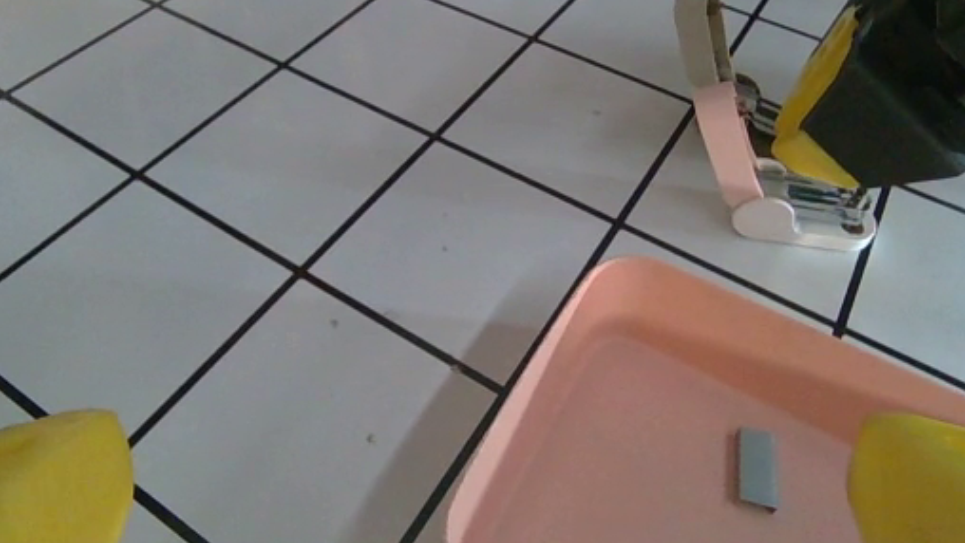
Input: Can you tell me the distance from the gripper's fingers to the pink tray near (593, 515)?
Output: 18 centimeters
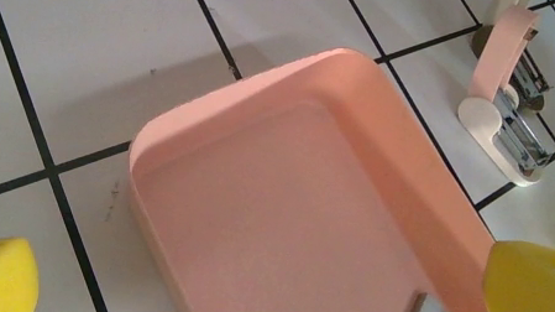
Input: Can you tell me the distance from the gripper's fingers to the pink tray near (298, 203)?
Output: 14 centimeters
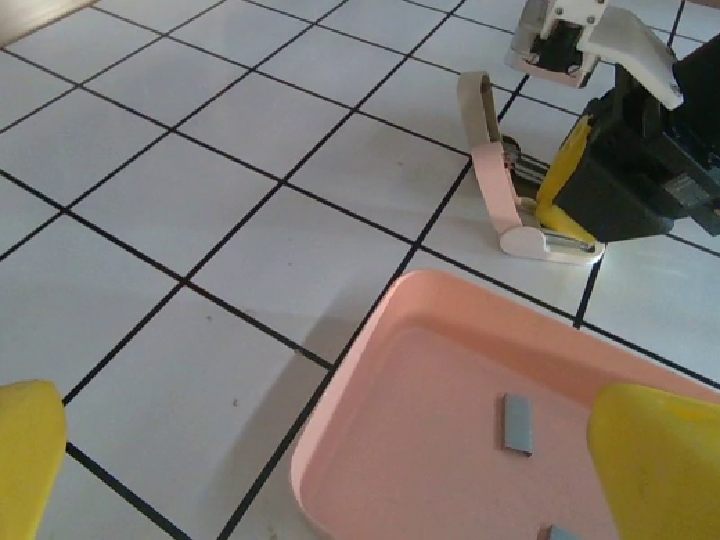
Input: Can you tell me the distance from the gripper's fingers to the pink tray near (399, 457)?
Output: 18 centimeters
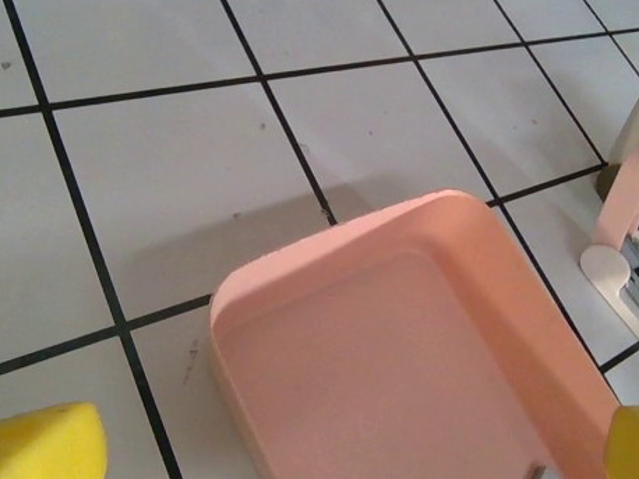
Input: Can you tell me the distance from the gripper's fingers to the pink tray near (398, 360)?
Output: 14 centimeters
